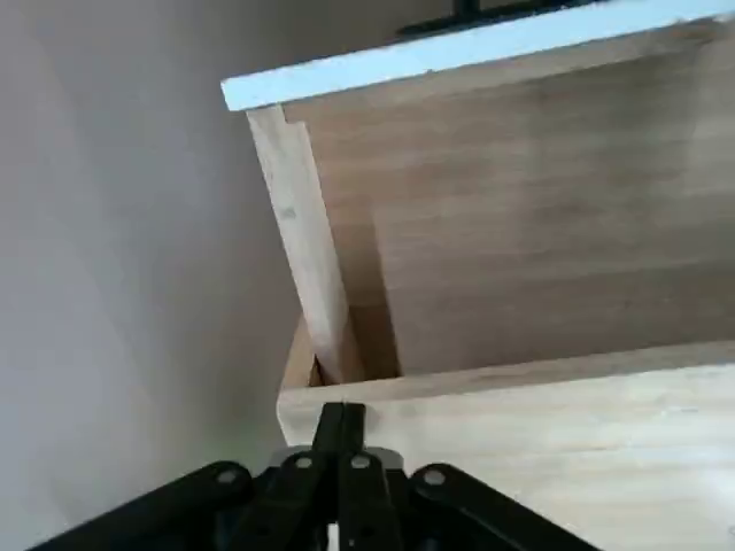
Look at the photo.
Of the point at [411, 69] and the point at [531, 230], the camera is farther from the point at [531, 230].
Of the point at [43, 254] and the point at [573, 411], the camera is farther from the point at [43, 254].
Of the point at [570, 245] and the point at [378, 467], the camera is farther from the point at [570, 245].
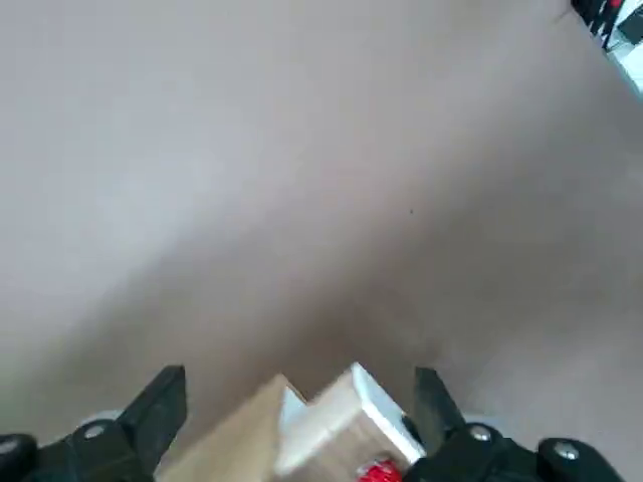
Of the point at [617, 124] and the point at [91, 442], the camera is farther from the point at [617, 124].
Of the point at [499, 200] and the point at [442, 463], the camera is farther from the point at [499, 200].
